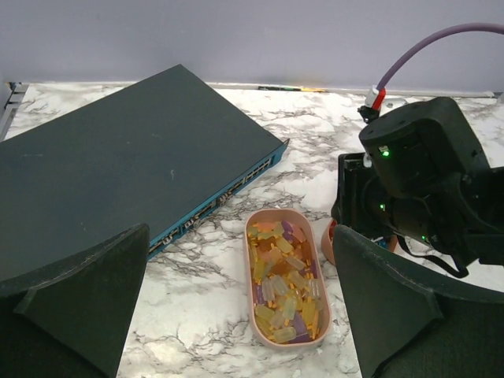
- What forward advance puts the fingertips level with the jelly tray located at <272, 213> (millimeters)? No need to be exact. Just the number.
= 198
- For alignment with the jelly tray located at <272, 213>, what lateral step should the arm take (millimeters)? No need to be exact.
= right by 33
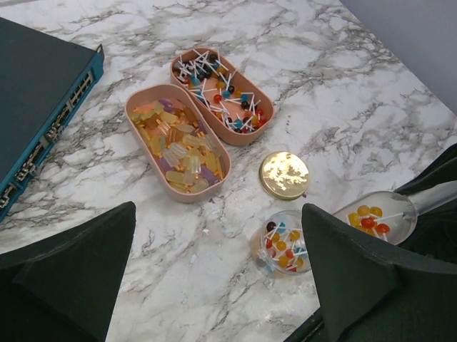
- What forward advance puts the fingertips level with the gold lid (millimeters)? No need to be exact. Just the number.
= 208
- For alignment with the gold lid, what lateral step should the arm take (millimeters)? No need to be exact.
= right by 94
